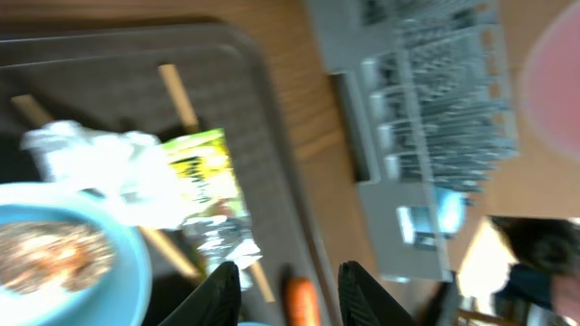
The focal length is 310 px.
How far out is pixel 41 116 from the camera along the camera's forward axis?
19.7 centimetres

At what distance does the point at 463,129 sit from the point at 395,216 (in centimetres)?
28.5

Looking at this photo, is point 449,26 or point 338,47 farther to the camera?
point 449,26

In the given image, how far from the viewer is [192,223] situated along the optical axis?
0.828ft

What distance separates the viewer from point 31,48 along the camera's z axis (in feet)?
0.647

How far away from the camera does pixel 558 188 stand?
2.530 feet

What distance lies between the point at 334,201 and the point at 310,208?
1.89 inches

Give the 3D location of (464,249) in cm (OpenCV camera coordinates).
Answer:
(41.5, 20.7, 73.7)

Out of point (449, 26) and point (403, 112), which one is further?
point (449, 26)

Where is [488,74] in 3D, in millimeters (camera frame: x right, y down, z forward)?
(439, -196, 689)

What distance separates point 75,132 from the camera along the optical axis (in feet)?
0.546

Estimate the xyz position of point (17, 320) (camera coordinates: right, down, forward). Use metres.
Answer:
(-0.161, 0.093, 0.182)

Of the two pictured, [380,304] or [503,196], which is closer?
[380,304]

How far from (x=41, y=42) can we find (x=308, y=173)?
267 mm

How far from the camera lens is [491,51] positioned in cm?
68.1

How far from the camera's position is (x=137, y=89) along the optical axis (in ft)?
0.787

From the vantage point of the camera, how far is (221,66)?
0.968 feet

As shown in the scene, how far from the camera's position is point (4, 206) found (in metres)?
0.176

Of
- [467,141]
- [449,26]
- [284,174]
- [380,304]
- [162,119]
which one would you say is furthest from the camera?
[449,26]

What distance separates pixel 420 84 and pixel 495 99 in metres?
0.255

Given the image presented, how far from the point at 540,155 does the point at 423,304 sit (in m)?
0.507

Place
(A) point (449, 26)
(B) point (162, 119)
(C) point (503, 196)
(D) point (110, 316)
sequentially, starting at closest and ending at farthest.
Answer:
1. (D) point (110, 316)
2. (B) point (162, 119)
3. (A) point (449, 26)
4. (C) point (503, 196)

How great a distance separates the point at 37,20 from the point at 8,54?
0.030 meters
